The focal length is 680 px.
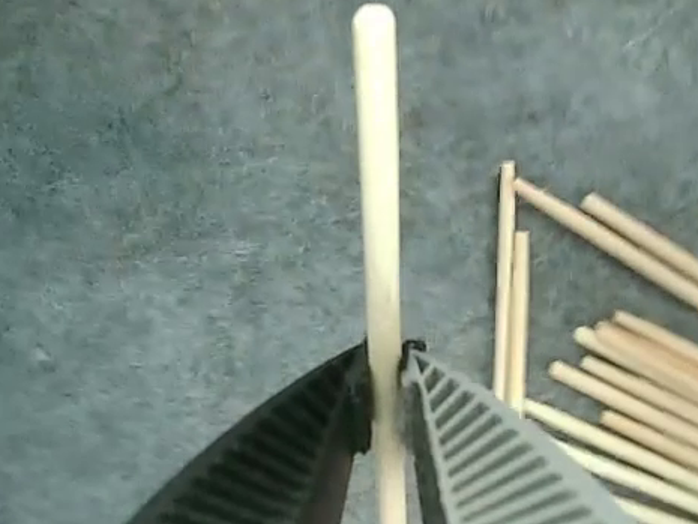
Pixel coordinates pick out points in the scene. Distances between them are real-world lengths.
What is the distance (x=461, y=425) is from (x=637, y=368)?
140mm

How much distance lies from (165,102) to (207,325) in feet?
0.261

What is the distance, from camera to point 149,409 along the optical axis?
0.257m

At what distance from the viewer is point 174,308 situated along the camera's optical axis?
0.251m

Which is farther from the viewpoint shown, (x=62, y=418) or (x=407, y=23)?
(x=62, y=418)

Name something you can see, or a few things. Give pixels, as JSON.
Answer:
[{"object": "wooden chopstick", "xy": [377, 173]}]

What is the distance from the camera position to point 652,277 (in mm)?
213

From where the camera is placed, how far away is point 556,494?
0.083m

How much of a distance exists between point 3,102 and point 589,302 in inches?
8.63

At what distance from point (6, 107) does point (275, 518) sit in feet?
0.725

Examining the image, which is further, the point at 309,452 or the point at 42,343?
the point at 42,343

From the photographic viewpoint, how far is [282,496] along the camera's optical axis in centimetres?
9.3

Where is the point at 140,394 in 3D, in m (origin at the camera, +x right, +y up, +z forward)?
(-0.077, -0.049, 0.258)

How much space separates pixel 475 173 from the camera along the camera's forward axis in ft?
0.732

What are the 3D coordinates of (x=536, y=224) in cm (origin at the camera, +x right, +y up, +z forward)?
(6.2, 1.2, 22.1)

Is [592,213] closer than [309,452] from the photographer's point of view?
No

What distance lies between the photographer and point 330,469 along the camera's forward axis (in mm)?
105

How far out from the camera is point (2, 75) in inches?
10.04
